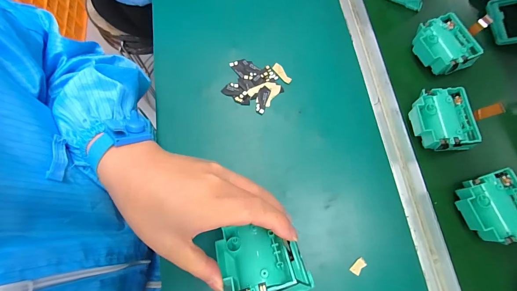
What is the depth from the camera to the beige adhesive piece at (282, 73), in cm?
38.3
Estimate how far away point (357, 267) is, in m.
0.304
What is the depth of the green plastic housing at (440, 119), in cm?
34.0
